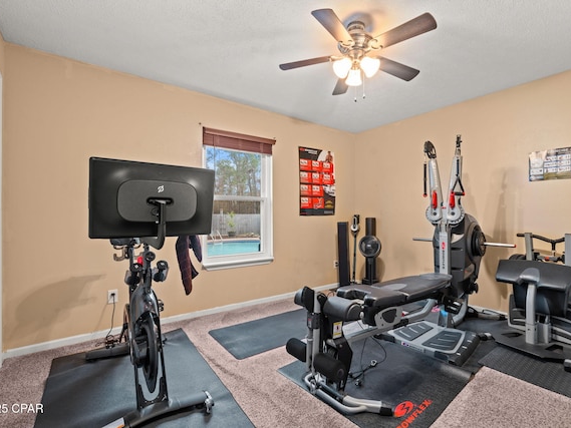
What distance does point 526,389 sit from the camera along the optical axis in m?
1.86

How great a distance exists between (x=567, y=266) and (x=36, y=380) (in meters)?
4.14

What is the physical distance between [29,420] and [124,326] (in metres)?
0.85

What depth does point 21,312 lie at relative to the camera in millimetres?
2471

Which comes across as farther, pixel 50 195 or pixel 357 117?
pixel 357 117

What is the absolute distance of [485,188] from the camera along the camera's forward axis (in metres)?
3.34

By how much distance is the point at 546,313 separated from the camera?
7.87 feet

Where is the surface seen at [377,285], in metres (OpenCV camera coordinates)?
(0.75, 0.58, 2.36)

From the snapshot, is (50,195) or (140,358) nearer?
(140,358)

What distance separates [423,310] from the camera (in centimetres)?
249

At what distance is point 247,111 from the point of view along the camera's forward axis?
371 centimetres

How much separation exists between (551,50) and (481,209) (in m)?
1.64

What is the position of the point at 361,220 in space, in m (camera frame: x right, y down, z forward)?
(1.25, 0.10, 4.77)

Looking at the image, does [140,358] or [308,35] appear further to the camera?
[308,35]

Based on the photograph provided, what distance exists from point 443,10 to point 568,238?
2153 millimetres

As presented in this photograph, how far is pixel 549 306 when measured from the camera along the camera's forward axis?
239cm

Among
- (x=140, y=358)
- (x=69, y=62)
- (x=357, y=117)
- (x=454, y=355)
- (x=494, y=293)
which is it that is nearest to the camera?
(x=140, y=358)

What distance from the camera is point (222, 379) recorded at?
82.3 inches

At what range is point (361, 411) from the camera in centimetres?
168

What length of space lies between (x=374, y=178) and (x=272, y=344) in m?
2.99

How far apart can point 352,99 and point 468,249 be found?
208cm

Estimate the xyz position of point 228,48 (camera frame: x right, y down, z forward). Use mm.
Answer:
(-477, -1386, 2466)

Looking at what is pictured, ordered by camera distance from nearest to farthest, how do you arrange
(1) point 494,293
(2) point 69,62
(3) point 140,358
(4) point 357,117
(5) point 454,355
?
(3) point 140,358
(5) point 454,355
(2) point 69,62
(1) point 494,293
(4) point 357,117
